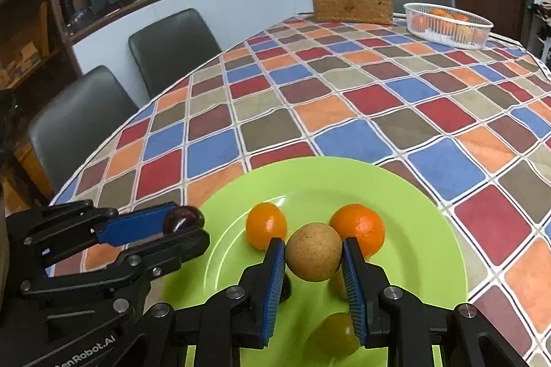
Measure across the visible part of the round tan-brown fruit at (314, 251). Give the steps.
Actual size ~ 2.8 cm
Edge pixels: (314, 222), (314, 282)
Size in the image = 282 - 222 = 60 px
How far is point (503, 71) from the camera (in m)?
0.408
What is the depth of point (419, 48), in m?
0.489
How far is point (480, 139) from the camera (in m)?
0.261
